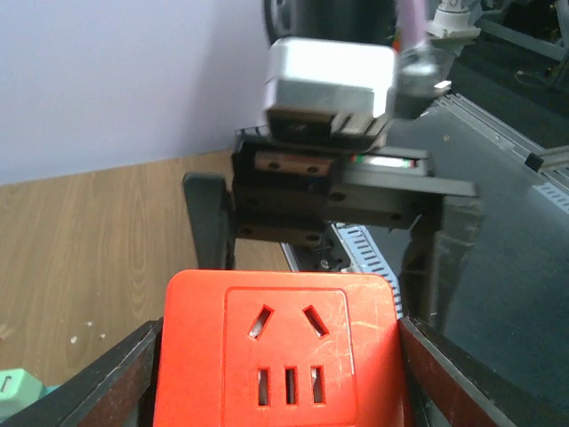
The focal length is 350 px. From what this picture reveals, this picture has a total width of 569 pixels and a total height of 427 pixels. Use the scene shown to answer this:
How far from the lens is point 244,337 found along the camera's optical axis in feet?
0.266

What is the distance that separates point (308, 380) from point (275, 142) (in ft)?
0.335

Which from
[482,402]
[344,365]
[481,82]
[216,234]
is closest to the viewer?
[482,402]

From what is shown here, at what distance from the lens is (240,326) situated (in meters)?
0.082

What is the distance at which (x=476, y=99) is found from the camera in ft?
8.862

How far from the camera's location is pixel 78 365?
1.235 ft

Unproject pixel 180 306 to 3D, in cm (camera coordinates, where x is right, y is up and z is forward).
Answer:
(-2.4, -2.1, 8.2)

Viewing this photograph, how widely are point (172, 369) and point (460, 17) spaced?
141.9cm

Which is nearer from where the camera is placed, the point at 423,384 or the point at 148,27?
the point at 423,384

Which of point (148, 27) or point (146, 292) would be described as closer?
point (146, 292)

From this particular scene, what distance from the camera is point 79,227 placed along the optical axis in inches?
20.93

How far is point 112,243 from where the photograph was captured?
508 millimetres

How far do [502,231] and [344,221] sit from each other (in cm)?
45.1

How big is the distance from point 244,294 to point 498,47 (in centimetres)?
451.0

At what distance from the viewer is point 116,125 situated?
2.078ft

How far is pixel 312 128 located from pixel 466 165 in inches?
25.00

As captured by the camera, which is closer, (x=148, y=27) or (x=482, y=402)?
(x=482, y=402)

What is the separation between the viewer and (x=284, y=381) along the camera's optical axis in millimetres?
78

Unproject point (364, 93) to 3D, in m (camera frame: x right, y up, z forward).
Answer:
(0.026, 0.039, 0.111)

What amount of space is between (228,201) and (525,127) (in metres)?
2.838

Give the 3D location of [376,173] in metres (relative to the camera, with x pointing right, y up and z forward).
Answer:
(0.044, 0.021, 0.165)

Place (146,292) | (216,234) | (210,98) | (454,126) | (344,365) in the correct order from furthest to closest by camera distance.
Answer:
(454,126)
(210,98)
(146,292)
(216,234)
(344,365)

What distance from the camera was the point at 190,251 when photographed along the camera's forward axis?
0.499 m
